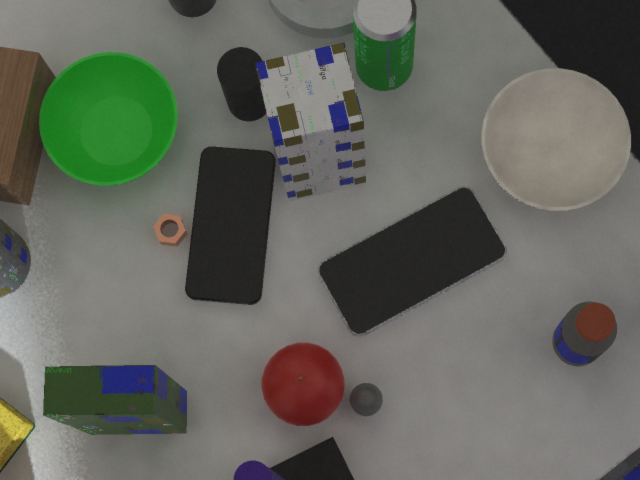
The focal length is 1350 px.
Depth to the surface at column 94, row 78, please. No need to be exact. 1.2 m
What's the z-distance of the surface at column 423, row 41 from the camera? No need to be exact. 1.3 m
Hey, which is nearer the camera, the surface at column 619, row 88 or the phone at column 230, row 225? the phone at column 230, row 225
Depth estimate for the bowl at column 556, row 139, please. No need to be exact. 1.2 m
